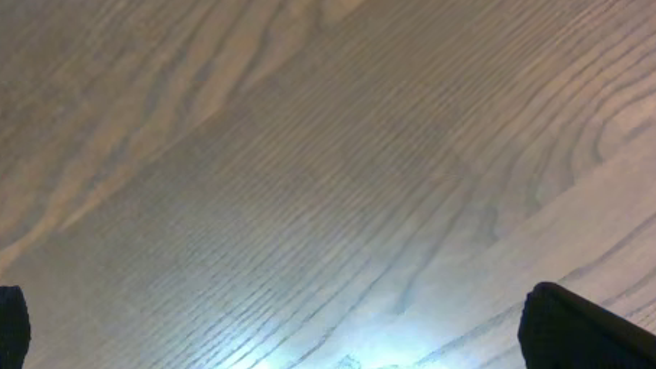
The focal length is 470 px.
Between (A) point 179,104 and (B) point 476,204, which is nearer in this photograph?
(A) point 179,104

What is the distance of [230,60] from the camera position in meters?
0.299

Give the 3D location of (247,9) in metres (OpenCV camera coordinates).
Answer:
(-0.053, -0.115, 0.297)

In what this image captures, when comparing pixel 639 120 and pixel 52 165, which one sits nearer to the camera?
pixel 52 165

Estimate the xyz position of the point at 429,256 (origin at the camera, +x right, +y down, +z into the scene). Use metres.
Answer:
(0.066, 0.047, 0.323)

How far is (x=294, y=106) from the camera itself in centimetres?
30.6

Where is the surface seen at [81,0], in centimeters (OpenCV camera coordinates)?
(-16.3, -12.2, 28.6)

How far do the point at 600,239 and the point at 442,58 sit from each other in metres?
0.159

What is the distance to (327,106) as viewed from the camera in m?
0.308

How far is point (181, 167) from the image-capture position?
303 mm

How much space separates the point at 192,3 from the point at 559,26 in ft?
0.787

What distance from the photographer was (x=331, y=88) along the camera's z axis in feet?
1.007

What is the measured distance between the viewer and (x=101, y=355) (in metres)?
0.311

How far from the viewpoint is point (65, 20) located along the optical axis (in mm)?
286

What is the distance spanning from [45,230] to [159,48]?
145 mm

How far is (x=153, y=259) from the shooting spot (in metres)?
0.307

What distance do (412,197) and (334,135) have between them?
0.066 metres

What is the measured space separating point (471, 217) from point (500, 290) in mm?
52

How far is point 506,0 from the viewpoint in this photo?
0.311 meters

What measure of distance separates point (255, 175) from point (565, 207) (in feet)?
0.674
